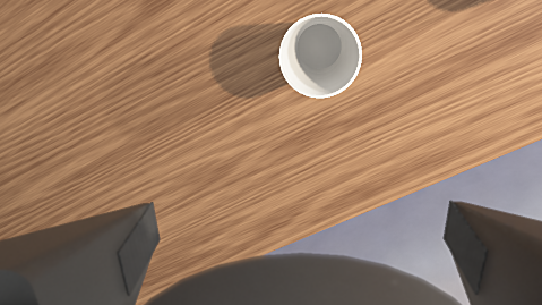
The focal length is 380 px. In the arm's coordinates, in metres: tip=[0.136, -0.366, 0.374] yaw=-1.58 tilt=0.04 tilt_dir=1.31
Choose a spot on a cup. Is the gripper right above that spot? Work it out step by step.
Cup: pixel (320, 56)
Where the gripper would land: (310, 44)
Error right in the image: about 0.012 m
Error up in the image: about -0.014 m
Image right, in the arm's axes = (cos(yaw), sin(yaw)) = (cos(-1.58), sin(-1.58)) = (-0.009, -1.000)
Image up, in the arm's axes = (-sin(yaw), cos(yaw)) = (1.000, -0.009)
Move = error right * image right + error up * image up = 0.012 * (-0.009, -1.000) + (-0.014) * (1.000, -0.009) = (-0.014, -0.012) m
Target = tip + move = (0.136, -0.366) + (-0.014, -0.012) = (0.122, -0.378) m
Length of the move = sqrt((-0.014)^2 + (-0.012)^2) = 0.018 m
Lined up (within 0.02 m)? 0.018 < 0.02, so yes
